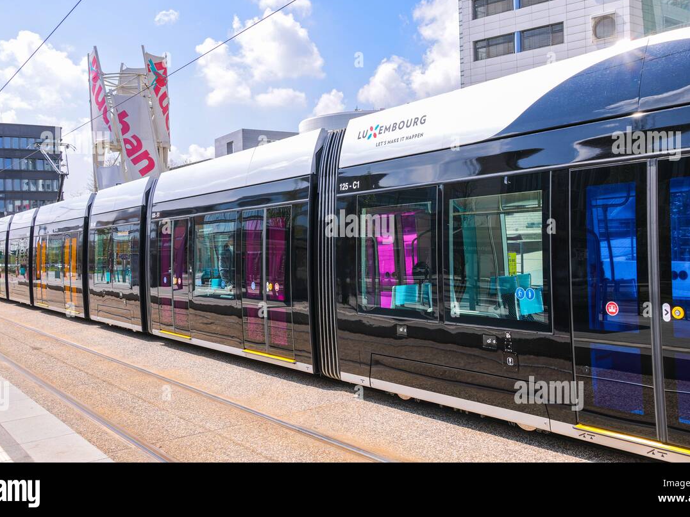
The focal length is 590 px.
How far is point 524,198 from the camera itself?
5.40 meters

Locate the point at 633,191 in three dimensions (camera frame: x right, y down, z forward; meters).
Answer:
(2.27, -0.52, 4.61)

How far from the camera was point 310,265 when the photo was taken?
8.10 meters

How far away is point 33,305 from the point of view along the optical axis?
22.2 m

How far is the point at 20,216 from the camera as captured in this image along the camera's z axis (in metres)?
23.3

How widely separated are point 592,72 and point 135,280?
424 inches

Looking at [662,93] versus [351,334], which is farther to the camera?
[351,334]

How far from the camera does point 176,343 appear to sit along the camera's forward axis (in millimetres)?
12723

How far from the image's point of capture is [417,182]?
21.5 feet

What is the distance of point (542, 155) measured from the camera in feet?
17.3

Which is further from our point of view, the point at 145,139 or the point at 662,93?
the point at 145,139

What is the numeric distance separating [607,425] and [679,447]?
0.55 meters

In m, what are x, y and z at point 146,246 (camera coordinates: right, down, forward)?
(-4.23, -0.26, 12.80)

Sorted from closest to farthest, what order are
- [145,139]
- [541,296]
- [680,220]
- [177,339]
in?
[680,220] → [541,296] → [177,339] → [145,139]

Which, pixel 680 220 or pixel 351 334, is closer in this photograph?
pixel 680 220

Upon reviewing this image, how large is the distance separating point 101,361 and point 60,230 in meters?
8.95

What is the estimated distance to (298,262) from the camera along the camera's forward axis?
326 inches

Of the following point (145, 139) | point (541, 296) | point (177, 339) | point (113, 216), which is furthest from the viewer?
point (145, 139)

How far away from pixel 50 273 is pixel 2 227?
8229 millimetres

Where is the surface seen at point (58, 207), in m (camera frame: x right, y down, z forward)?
(-8.95, -1.60, 18.82)

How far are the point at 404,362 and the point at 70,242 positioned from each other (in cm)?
1354

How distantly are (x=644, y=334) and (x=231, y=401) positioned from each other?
5.02 m

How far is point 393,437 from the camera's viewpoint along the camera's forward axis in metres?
5.94
